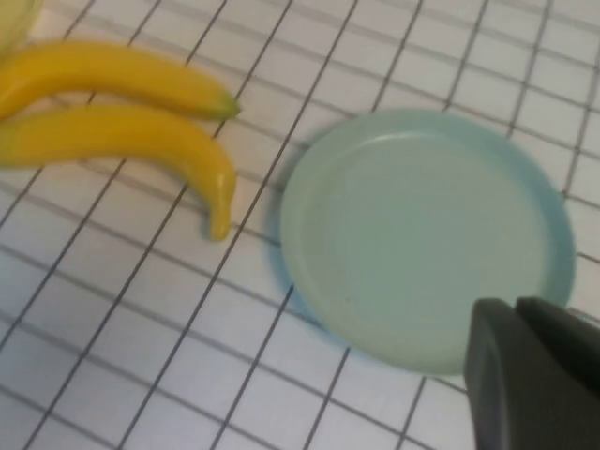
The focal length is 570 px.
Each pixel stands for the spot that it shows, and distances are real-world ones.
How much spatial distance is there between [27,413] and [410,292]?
0.254 meters

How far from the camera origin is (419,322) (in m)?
0.373

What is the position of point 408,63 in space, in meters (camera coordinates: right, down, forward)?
(0.088, -0.139, 0.457)

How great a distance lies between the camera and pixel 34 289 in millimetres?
387

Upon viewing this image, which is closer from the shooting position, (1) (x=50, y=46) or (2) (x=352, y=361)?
(2) (x=352, y=361)

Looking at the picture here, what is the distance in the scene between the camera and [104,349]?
1.215 feet

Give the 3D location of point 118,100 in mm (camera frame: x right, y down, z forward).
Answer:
(-138, -105, 438)

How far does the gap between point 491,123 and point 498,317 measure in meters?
0.361

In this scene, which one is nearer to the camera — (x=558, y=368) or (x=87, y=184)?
(x=558, y=368)

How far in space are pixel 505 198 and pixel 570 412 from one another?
35.0cm

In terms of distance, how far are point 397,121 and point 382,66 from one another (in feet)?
0.209

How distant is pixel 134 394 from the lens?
359mm

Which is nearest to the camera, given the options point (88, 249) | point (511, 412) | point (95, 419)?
point (511, 412)

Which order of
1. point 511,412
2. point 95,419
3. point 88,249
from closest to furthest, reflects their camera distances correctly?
1. point 511,412
2. point 95,419
3. point 88,249

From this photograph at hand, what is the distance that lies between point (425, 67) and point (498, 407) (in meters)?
0.397

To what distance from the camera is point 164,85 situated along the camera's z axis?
0.416 m

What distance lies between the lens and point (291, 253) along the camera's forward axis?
0.379 m

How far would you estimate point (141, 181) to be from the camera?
416 millimetres

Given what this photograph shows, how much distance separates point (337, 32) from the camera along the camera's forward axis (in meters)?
0.470

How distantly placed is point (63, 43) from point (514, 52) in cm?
35.0

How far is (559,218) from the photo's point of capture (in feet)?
1.288

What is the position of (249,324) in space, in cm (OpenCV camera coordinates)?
(-3.2, 5.8, 37.7)

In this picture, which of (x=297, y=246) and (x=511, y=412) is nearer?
(x=511, y=412)
